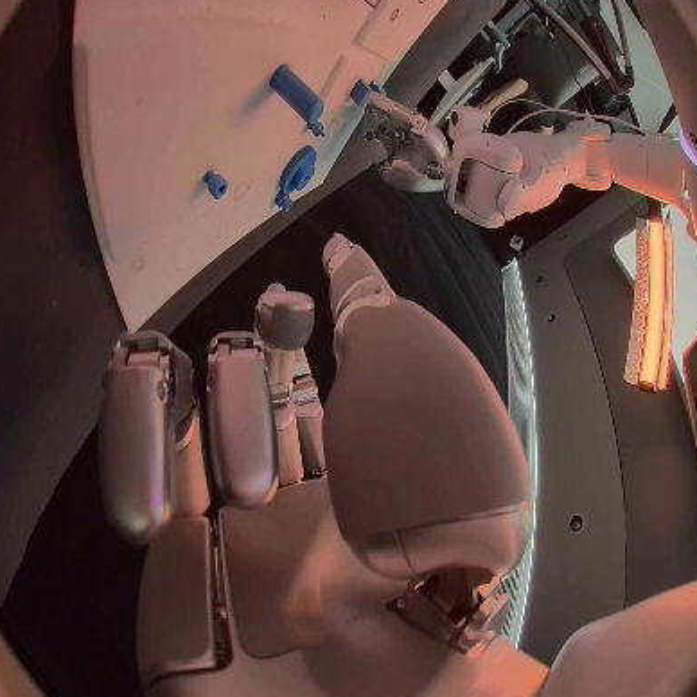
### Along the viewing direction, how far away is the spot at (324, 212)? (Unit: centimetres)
88.7 centimetres

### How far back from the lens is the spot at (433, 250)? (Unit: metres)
1.425 metres

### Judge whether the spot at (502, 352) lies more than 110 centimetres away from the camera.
yep

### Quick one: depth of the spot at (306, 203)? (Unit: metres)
0.452 metres

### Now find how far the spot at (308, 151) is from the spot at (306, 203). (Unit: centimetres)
20.6 centimetres

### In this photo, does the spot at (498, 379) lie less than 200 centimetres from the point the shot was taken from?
yep

